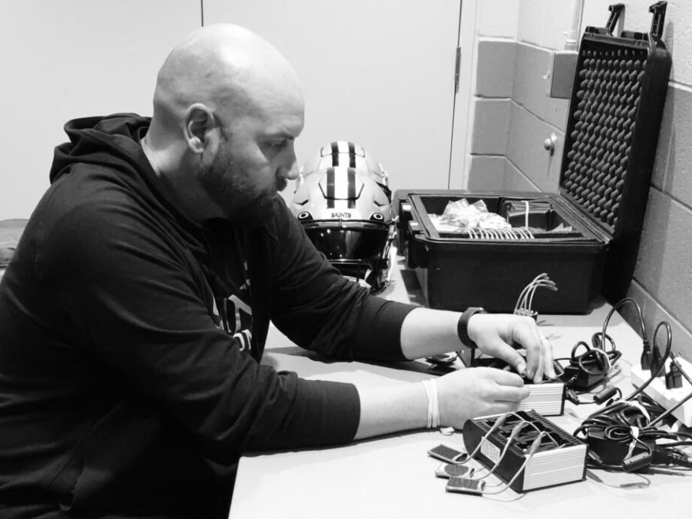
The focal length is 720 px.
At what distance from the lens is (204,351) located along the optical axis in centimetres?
100

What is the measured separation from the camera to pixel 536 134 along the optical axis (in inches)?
84.9

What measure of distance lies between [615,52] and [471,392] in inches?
32.6

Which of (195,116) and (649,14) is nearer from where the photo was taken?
(195,116)

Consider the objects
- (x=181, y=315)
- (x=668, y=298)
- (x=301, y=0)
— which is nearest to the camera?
(x=181, y=315)

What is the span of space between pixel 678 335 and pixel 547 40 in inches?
42.3

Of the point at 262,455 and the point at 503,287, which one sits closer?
the point at 262,455

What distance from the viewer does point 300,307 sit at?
134cm

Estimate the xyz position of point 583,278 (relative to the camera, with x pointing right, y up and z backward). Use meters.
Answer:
(0.47, -0.04, -1.42)

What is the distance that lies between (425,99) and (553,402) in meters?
1.68

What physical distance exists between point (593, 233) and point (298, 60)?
140 centimetres

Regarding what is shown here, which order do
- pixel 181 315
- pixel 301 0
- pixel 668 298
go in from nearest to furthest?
1. pixel 181 315
2. pixel 668 298
3. pixel 301 0

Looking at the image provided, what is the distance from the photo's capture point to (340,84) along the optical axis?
8.34 feet

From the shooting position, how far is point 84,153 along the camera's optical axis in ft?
3.63

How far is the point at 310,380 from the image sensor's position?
3.76 feet

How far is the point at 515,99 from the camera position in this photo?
95.5 inches

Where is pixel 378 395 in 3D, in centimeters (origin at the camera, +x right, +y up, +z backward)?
(5, -20, -106)

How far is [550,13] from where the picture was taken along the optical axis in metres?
2.02

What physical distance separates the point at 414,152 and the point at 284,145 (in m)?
1.57

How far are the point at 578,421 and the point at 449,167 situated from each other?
1.67 m

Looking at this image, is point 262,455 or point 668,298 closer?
point 262,455

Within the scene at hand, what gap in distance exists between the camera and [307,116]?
258 centimetres

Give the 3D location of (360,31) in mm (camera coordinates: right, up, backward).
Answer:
(52, 788, -2499)
